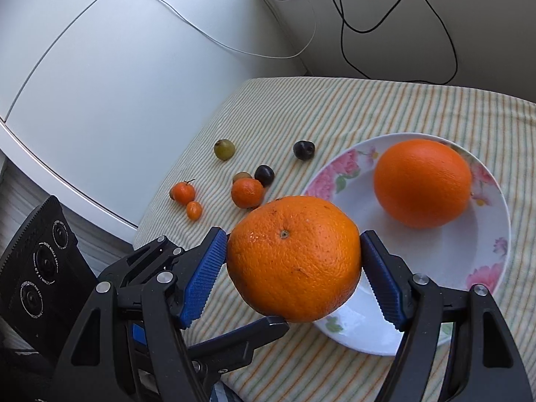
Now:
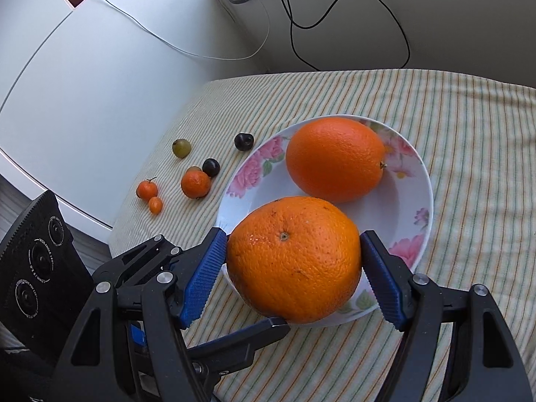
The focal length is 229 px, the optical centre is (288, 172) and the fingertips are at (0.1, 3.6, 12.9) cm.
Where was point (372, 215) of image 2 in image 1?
[450, 240]
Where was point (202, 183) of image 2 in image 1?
[257, 193]
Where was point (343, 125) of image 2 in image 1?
[439, 151]
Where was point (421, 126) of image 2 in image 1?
[489, 151]
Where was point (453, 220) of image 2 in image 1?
[516, 246]
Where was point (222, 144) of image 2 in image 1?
[275, 149]
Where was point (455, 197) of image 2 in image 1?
[518, 225]
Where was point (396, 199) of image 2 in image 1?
[475, 226]
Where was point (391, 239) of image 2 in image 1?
[470, 265]
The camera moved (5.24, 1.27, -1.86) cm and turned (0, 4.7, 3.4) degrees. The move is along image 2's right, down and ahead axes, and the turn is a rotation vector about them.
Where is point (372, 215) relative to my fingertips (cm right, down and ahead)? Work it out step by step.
Same point in image 1: (450, 240)
Lens distortion: too large to triangulate
Estimated depth ≈ 16.2 cm
Right of the camera ≈ 6.4 cm
Down from the camera ≈ 3.2 cm
Offset = (right, down, depth) - fingertips = (6.4, 3.2, 16.2) - (0.1, 3.6, 12.9) = (6.3, -0.4, 3.3) cm
Between the fingers? no
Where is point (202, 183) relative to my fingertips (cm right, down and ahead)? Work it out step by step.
Same point in image 1: (257, 193)
Lens distortion: too large to triangulate
Estimated depth ≈ 27.1 cm
Right of the camera ≈ -10.7 cm
Down from the camera ≈ 1.4 cm
Offset = (right, down, depth) - fingertips = (-10.7, 1.4, 27.1) - (0.1, 3.6, 12.9) = (-10.8, -2.2, 14.2) cm
Between the fingers? no
